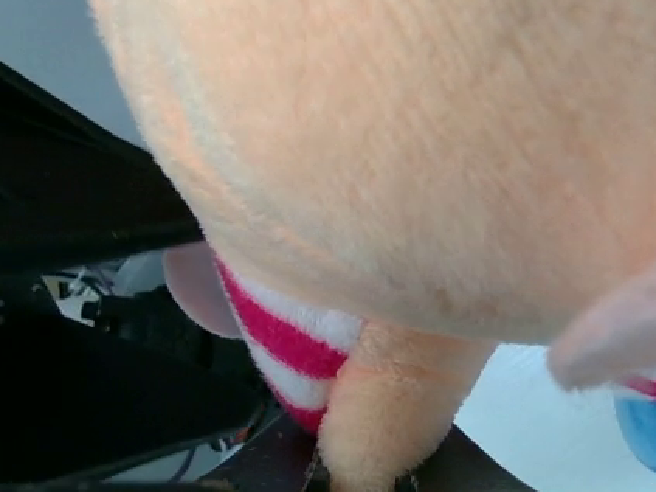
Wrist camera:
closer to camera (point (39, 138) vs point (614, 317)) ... point (614, 317)
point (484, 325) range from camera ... 7.2cm
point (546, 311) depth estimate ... 6.9cm
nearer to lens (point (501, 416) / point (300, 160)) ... point (300, 160)
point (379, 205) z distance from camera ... 6.7cm
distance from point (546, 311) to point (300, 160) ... 3.3cm
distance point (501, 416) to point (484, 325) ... 29.9cm
